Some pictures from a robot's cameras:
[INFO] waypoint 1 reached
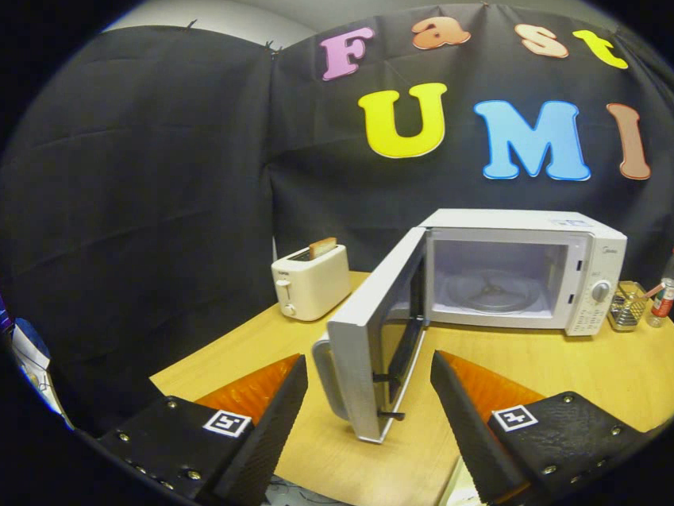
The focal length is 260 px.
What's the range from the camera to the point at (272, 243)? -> About 1078 millimeters
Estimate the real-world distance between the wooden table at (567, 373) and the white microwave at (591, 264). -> About 215 millimeters
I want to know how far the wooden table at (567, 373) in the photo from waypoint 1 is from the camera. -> About 249 millimeters
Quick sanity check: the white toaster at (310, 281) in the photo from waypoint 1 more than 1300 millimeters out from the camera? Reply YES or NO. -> NO
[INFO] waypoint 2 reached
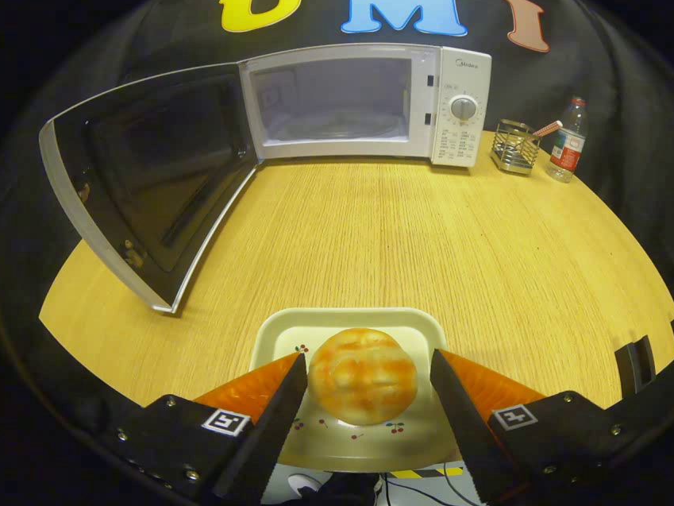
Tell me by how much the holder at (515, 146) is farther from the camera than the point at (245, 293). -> About 110 millimeters
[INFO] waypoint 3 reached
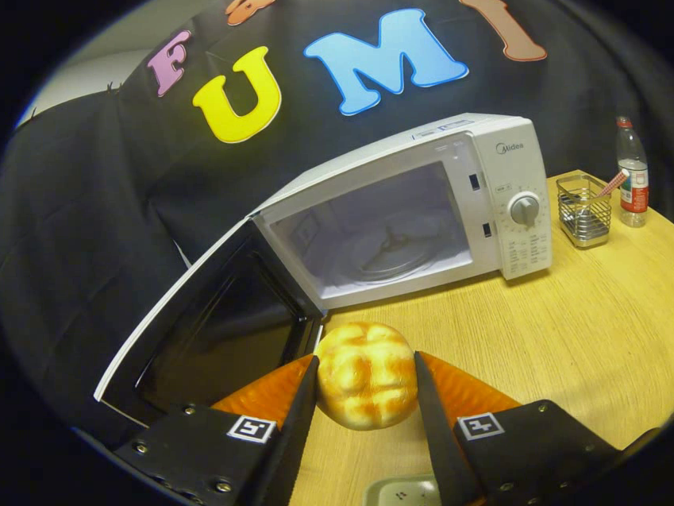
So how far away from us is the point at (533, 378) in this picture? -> About 182 millimeters
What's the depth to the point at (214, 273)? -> About 274 millimeters
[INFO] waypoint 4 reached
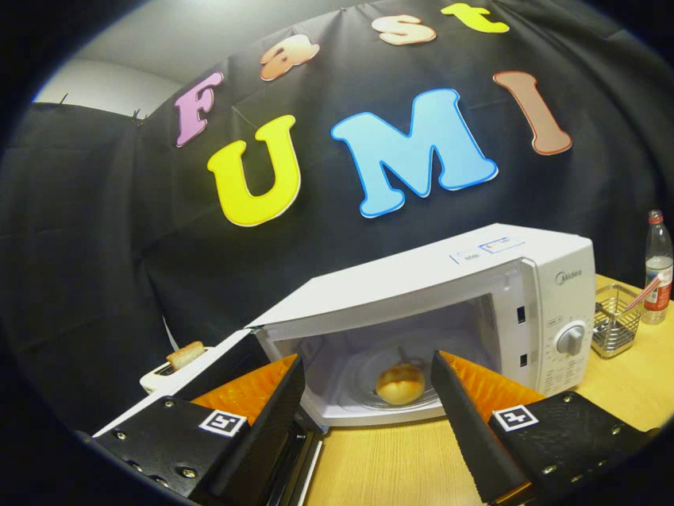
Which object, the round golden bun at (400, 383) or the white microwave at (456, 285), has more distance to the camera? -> The round golden bun
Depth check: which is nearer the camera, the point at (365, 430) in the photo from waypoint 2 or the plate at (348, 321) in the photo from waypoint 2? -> The point at (365, 430) in the photo from waypoint 2
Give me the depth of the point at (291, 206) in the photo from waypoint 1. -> About 1028 millimeters
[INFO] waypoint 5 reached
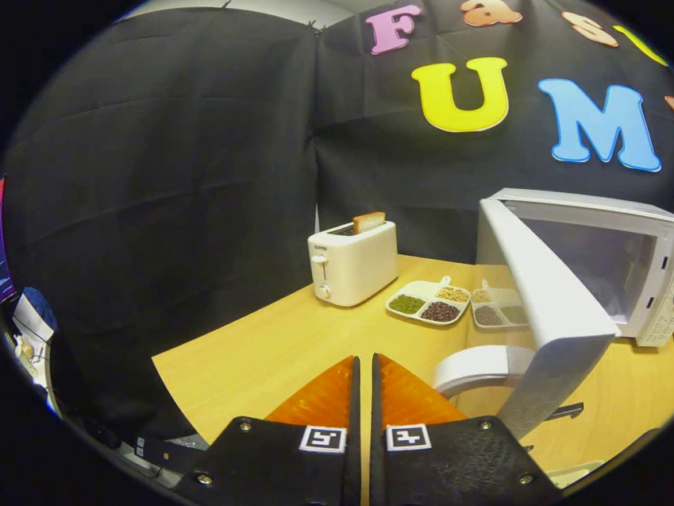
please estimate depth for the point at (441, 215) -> About 737 millimeters
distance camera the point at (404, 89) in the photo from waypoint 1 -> About 707 millimeters
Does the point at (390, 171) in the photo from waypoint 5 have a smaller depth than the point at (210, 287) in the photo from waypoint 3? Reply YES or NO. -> NO
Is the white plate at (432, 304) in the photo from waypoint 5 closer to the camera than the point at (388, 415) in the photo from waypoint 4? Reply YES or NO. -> NO
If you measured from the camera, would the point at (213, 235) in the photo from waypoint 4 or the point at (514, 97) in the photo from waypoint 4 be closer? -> The point at (514, 97) in the photo from waypoint 4
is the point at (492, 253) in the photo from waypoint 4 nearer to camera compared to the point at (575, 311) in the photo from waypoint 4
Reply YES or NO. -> NO
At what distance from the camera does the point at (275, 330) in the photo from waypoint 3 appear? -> About 334 millimeters
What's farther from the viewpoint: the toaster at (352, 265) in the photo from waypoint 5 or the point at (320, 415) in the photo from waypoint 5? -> The toaster at (352, 265) in the photo from waypoint 5
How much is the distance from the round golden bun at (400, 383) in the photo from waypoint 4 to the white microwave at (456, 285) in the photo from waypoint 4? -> About 191 millimeters
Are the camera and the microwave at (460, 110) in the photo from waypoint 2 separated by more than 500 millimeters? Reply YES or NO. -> NO
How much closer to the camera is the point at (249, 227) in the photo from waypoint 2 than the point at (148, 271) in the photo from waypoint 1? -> 333 millimeters
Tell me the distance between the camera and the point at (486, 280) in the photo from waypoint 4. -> About 187 millimeters
